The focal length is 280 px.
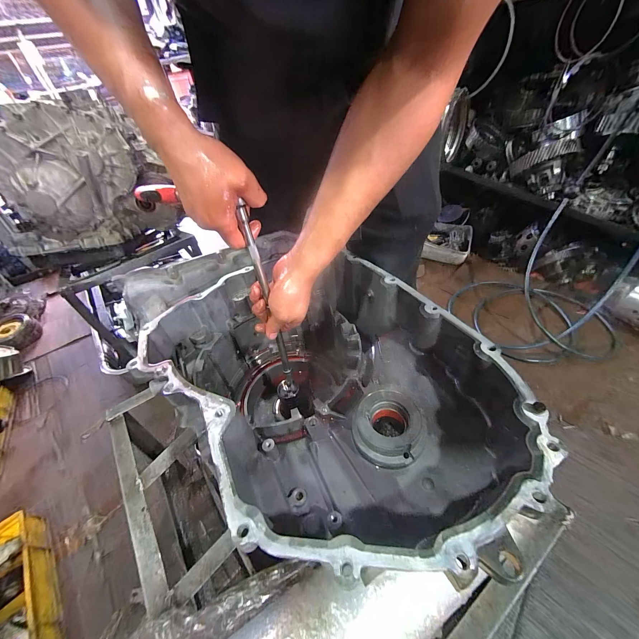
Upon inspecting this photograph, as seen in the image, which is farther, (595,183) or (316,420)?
(595,183)

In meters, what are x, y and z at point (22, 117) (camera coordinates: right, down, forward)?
(-0.755, -0.513, 0.701)

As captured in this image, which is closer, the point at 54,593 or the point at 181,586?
the point at 181,586

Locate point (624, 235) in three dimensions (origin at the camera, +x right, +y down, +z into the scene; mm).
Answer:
(1232, -339, 1112)

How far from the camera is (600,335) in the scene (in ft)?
3.24

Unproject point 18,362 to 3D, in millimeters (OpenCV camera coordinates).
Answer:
(-1171, 167, 1071)

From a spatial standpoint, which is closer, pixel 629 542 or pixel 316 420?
pixel 316 420

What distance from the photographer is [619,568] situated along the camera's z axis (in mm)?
596

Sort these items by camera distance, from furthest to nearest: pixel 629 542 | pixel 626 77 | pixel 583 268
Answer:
1. pixel 583 268
2. pixel 626 77
3. pixel 629 542

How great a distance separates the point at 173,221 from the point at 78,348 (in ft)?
2.19

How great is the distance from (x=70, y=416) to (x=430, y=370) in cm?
120.0

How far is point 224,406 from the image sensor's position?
0.29 meters

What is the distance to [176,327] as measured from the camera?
45.0cm

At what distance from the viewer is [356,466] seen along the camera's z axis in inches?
11.86

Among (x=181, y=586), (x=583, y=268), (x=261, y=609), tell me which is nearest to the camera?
(x=261, y=609)

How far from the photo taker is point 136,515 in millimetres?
434

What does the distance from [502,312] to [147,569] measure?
4.190 ft

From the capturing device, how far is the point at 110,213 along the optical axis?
0.87 meters

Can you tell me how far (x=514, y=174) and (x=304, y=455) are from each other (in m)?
1.27

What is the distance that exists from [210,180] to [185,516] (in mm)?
698

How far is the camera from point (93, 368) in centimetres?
108.0

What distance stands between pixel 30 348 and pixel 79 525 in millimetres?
817

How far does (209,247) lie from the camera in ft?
5.20
